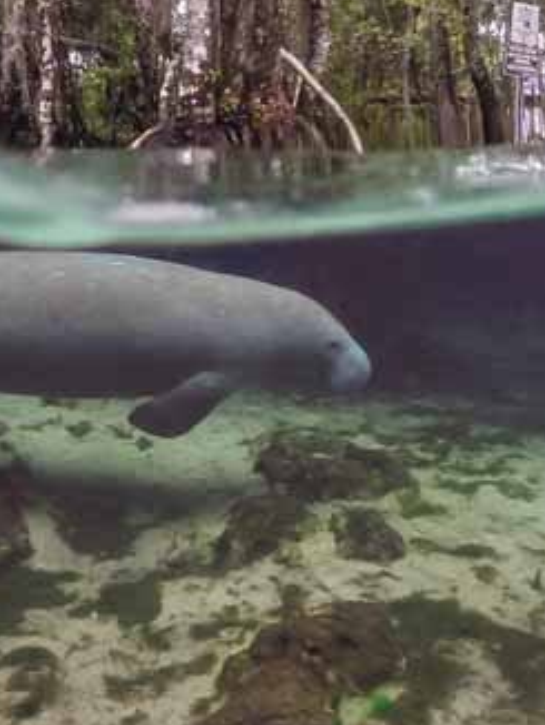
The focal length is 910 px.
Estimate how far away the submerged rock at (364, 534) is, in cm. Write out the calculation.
Edge pixels: (335, 537), (403, 537)
True span ≈ 33.6 cm
Apparent span = 403 − 335 = 68 px
Depth = focal length × true span ÷ apparent span = 910 × 33.6 ÷ 68 = 449.6 cm
